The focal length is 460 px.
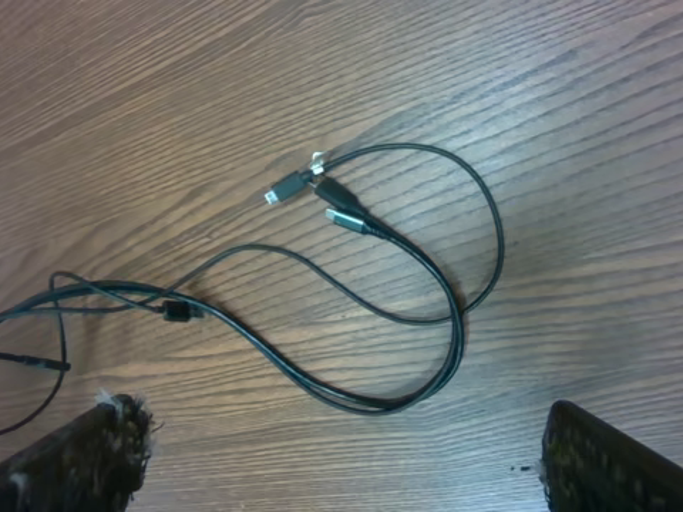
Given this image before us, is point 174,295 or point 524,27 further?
point 174,295

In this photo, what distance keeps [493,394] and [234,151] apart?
0.810ft

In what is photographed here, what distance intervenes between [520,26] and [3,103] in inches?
16.66

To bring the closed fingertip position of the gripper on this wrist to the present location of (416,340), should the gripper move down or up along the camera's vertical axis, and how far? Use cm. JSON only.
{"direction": "down", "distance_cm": 2.3}

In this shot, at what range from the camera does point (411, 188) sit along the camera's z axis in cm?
30.0

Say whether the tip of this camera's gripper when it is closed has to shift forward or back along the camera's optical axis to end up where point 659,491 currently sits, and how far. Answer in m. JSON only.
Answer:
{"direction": "back", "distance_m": 0.033}

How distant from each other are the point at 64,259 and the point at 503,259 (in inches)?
14.16

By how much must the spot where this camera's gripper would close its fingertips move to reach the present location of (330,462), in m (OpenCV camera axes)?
(-0.010, 0.119, 0.248)

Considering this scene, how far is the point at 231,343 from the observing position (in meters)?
0.358

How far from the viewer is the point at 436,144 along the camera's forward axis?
0.958 feet

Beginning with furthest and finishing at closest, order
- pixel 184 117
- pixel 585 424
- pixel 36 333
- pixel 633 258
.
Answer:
pixel 36 333
pixel 184 117
pixel 633 258
pixel 585 424

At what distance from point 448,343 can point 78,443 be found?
258 millimetres

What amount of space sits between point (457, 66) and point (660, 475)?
266mm

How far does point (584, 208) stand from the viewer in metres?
0.269

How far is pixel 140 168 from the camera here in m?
0.367

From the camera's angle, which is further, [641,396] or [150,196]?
[150,196]

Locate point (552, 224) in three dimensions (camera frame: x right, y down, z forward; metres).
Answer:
(0.128, -0.019, 0.275)

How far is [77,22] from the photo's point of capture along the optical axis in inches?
14.59

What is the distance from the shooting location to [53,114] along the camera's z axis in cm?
38.9

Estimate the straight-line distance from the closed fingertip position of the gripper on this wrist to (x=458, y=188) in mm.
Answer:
223

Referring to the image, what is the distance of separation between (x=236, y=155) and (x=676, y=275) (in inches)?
11.50

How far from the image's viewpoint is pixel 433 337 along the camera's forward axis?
307mm

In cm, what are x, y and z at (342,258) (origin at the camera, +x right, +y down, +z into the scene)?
(0.1, 0.1, 32.1)

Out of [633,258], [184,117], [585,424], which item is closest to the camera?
[585,424]

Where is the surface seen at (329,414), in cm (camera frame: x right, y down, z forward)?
(-0.9, 11.6, 33.9)

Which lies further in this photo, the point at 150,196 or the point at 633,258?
the point at 150,196

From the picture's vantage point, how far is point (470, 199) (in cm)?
28.9
